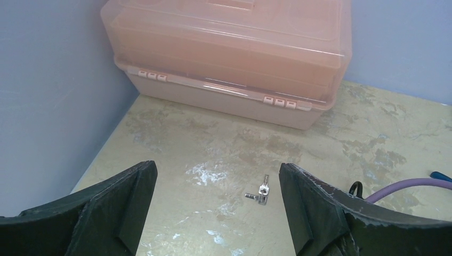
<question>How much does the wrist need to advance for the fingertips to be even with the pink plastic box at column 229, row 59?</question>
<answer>0.254 meters along the approach axis.</answer>
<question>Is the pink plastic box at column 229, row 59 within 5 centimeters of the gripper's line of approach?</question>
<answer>No</answer>
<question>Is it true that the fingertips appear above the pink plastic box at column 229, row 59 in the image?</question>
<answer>No.</answer>
